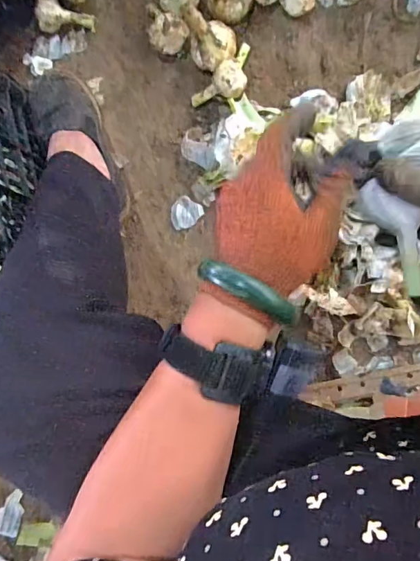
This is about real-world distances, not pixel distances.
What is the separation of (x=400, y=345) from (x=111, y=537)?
449 mm

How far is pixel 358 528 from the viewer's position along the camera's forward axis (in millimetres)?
171

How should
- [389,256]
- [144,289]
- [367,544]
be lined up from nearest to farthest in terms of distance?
1. [367,544]
2. [389,256]
3. [144,289]

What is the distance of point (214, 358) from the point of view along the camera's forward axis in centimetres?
27.2

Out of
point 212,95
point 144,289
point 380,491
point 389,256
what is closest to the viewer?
point 380,491

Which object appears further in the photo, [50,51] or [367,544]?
[50,51]

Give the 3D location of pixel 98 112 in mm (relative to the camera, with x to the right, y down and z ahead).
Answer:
(-160, -242, 641)

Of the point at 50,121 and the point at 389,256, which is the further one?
the point at 50,121

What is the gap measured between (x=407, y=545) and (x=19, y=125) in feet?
2.04

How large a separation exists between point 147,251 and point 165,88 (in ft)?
0.76

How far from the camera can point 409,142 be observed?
10.67 inches

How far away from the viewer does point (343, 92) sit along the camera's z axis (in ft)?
1.89

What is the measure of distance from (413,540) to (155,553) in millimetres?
144

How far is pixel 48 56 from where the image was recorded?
2.208 ft

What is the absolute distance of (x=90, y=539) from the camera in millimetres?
254

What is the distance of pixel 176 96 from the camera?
62.4cm

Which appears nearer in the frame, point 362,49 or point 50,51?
point 362,49

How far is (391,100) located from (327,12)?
0.481ft

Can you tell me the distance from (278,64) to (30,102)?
0.34 meters

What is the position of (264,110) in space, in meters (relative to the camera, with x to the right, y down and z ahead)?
(0.074, -0.230, 0.595)

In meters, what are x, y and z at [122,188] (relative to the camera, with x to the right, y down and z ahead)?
(-0.124, -0.131, 0.637)

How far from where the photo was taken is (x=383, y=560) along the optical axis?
0.520 feet

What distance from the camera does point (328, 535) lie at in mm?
173
